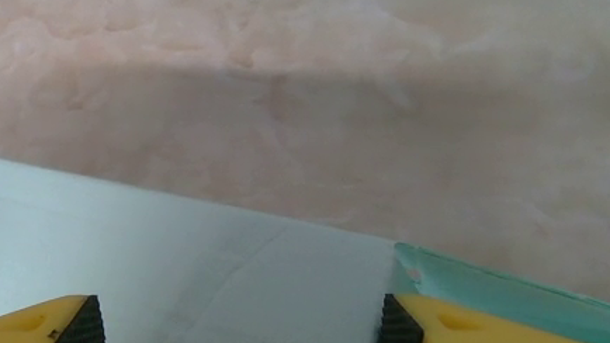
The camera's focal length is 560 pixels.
What's the depth to the paper box near 141,291? -> 4.3 inches
Tell me whether the paper box near 141,291 is left or right of the end effector. -> left
